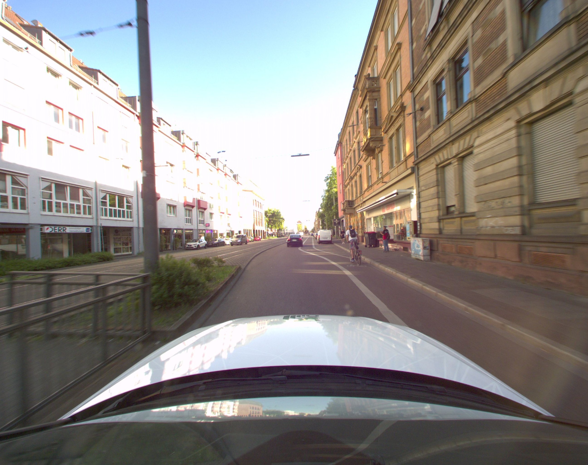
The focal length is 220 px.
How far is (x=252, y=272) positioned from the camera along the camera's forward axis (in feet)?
30.2

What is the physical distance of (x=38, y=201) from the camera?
1567 cm

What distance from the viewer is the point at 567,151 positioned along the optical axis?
4785 mm

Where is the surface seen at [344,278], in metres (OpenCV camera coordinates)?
(1.59, 1.60, 7.62)

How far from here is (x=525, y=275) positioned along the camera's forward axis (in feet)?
18.1

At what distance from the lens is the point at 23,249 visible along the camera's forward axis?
18201 millimetres

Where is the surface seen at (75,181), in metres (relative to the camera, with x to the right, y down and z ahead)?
(-18.43, -4.01, 18.19)

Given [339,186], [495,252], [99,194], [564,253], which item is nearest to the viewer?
[564,253]

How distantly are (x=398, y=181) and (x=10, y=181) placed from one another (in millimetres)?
24734

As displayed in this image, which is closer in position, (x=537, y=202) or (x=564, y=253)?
(x=564, y=253)

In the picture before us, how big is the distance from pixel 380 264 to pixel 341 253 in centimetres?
675

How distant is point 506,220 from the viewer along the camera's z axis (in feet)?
20.3

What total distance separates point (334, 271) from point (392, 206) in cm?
827

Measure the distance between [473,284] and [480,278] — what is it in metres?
0.75

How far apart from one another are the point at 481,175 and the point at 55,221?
26071 mm

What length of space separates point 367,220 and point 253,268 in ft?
49.3

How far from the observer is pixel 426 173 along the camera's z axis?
10.3 meters

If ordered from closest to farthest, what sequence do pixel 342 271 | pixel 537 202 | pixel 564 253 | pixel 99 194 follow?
pixel 564 253 < pixel 537 202 < pixel 342 271 < pixel 99 194

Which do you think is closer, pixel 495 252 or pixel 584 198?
pixel 584 198

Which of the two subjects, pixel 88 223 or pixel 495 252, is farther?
pixel 88 223

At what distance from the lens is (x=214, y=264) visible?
333 inches

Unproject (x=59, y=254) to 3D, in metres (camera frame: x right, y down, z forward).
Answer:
(-21.47, 2.07, 19.80)

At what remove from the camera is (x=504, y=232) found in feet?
20.6
